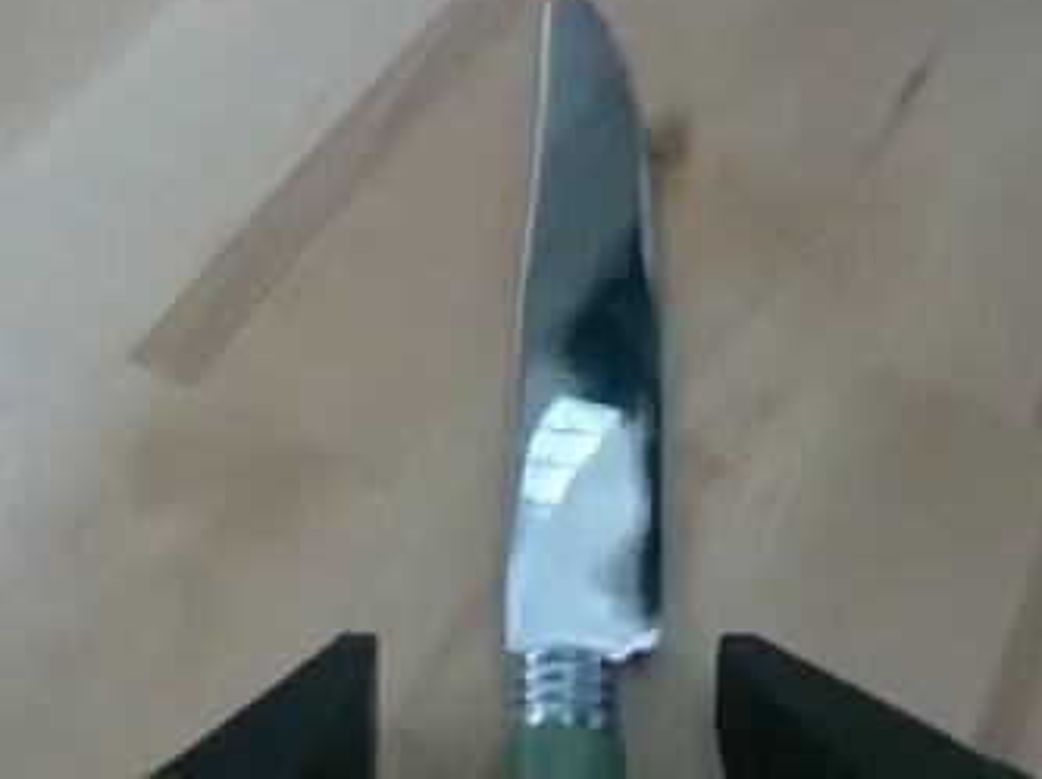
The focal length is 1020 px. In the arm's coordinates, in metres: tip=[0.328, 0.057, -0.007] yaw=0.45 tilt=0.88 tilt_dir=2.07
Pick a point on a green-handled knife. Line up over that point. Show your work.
Green-handled knife: pixel (567, 555)
Going straight down, the gripper lands at: (553, 677)
Gap right in the image ≈ 0.003 m
Gap up in the image ≈ 0.012 m
Image right, in the arm's axes = (cos(yaw), sin(yaw)) = (cos(0.45), sin(0.45)) = (0.900, 0.435)
Image up, in the arm's axes = (-sin(yaw), cos(yaw)) = (-0.435, 0.900)
Move = gap right · image right + gap up · image up = 0.003 · (0.900, 0.435) + 0.012 · (-0.435, 0.900) = (-0.003, 0.012) m
New position = tip + move = (0.328, 0.057) + (-0.003, 0.012) = (0.325, 0.069) m
Length of the move = √((-0.003)² + 0.012²) = 0.012 m
Lined up before the move (within 0.02 m)? 0.012 < 0.02, so yes
